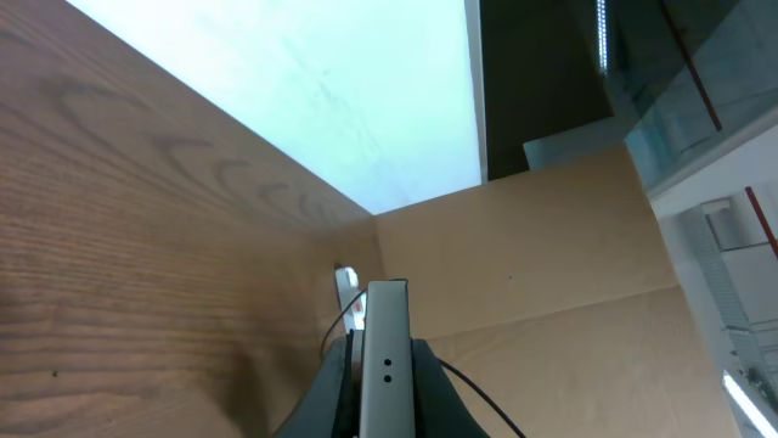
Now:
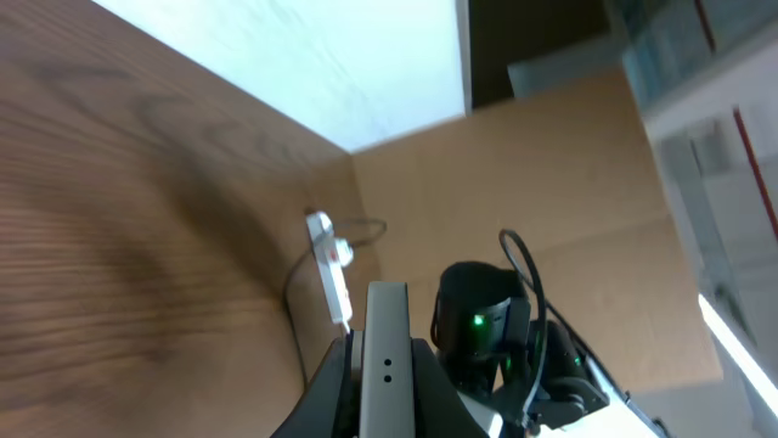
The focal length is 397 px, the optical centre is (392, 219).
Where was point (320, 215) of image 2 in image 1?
[347, 270]
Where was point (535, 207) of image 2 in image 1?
[548, 272]
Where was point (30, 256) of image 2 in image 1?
[140, 280]
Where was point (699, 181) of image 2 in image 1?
[719, 258]
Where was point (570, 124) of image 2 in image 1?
[579, 196]
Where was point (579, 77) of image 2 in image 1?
[586, 154]
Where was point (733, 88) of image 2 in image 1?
[740, 168]
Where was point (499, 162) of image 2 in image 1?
[513, 229]
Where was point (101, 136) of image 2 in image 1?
[190, 192]
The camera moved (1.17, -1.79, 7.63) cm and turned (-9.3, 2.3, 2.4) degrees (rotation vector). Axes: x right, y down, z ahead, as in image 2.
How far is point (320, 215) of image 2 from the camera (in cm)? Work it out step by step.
Match in image 1: (347, 270)
Lens distortion: small
Without the rotation = (347, 270) rotated by (9.3, -2.3, -2.4) degrees = (332, 208)
Shift in x = 332 - 320 = 12 px
Pixels from centre = 332 - 392 = -60 px
Depth = (focal length × move right - pixels from centre × move ahead) / shift = (397 × 1.17 - (-60) × 7.63) / 12 = (464.49 - (-457.8)) / 12 = 922.29 / 12 = 76.9 cm
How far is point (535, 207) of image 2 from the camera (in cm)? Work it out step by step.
Match in image 1: (548, 272)
Lens distortion: small
Without the rotation = (548, 272) rotated by (9.3, -2.3, -2.4) degrees = (530, 201)
Shift in y = 201 - 207 = -6 px, too small to triangulate
Depth ≈ 105.0 cm
